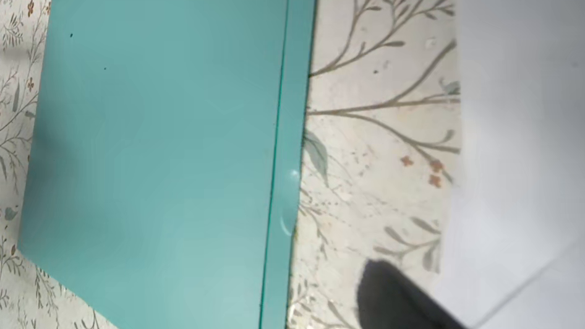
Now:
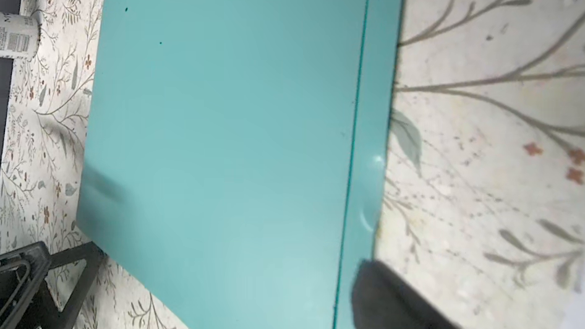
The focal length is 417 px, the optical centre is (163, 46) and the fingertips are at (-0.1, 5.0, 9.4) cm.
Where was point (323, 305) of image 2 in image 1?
[251, 304]
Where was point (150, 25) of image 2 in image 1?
[94, 50]
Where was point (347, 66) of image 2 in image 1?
[269, 93]
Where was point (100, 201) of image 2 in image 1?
[42, 222]
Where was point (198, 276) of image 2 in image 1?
[136, 286]
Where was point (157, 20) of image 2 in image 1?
[102, 46]
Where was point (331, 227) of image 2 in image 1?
[257, 234]
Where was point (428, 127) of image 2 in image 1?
[332, 144]
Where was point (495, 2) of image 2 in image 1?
[379, 43]
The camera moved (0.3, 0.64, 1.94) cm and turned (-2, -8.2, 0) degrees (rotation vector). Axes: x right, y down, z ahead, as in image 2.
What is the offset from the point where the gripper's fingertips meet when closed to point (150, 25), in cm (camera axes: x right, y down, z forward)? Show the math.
Same point in image 1: (94, 50)
Lens distortion: small, but non-square pixels can throw off triangulation
Depth by eye ≈ 30.6 cm
Right of the camera ≈ -0.9 cm
Down from the camera ≈ -1.4 cm
From the fingertips = (right, down, depth) - fingertips = (-0.9, -1.4, 30.6) - (-0.1, 5.0, 9.4) = (-0.8, -6.4, 21.2) cm
Would the fingertips close on that exact spot? no
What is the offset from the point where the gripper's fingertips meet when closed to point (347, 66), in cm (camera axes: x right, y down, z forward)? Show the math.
Same point in image 1: (269, 93)
Lens distortion: small, but non-square pixels can throw off triangulation
Depth by eye ≈ 17.7 cm
Right of the camera = (x - centre x) * depth / focal length = (347 - 163) * 17.7 / 417 = 7.8 cm
Down from the camera = (y - centre y) * depth / focal length = (66 - 46) * 17.7 / 417 = 0.8 cm
From the fingertips = (right, down, depth) - fingertips = (7.8, 0.8, 17.7) - (-0.1, 5.0, 9.4) = (7.9, -4.2, 8.3) cm
Would the fingertips close on that exact spot? no
